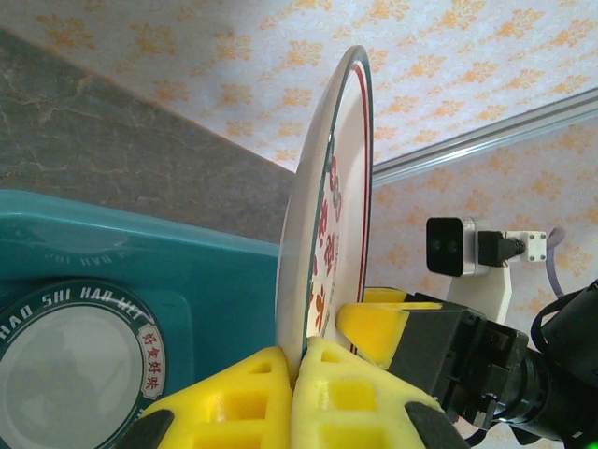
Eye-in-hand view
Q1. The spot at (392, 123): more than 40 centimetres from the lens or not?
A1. yes

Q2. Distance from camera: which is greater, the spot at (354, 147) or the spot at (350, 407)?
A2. the spot at (354, 147)

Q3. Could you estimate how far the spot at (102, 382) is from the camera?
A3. approx. 36.4 centimetres

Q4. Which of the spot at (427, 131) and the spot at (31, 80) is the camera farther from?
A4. the spot at (427, 131)

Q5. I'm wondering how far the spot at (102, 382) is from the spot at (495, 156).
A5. approx. 75.8 centimetres

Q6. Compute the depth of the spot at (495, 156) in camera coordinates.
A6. approx. 73.1 centimetres

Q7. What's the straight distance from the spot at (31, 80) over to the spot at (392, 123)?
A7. approx. 55.8 centimetres

